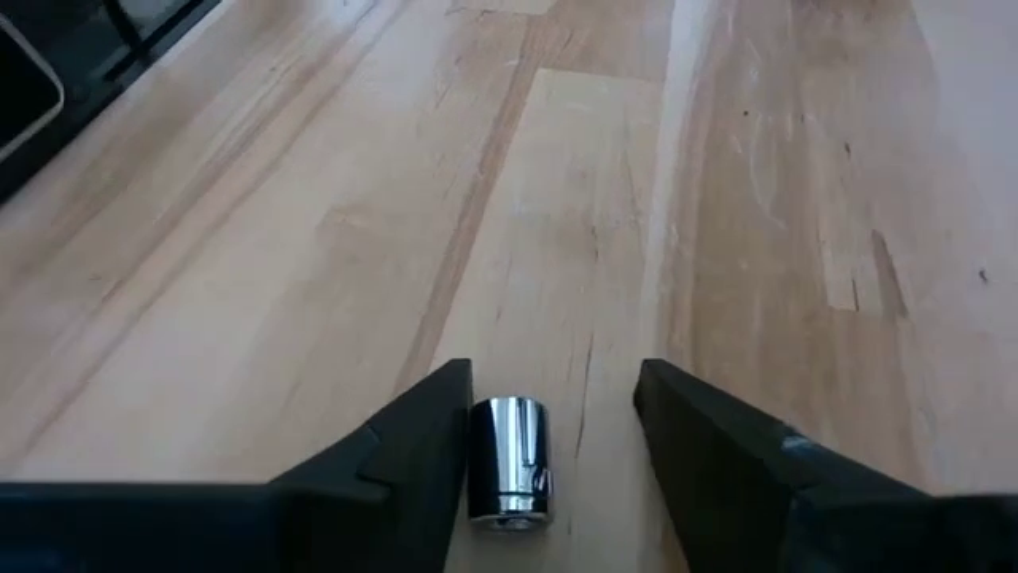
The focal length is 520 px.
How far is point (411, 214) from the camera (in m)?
0.10
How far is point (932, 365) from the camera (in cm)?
8.4
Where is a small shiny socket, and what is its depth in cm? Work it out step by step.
Location: (509, 462)
Endpoints: (509, 397), (509, 527)
Span in pixels = 527 - 397 = 130 px
Actual span: about 1.7 cm
Depth = focal length * actual span / span in pixels = 520 * 1.7 / 130 = 6.8 cm
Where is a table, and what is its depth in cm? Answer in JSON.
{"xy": [287, 253], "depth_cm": 9.4}
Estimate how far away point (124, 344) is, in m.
0.08
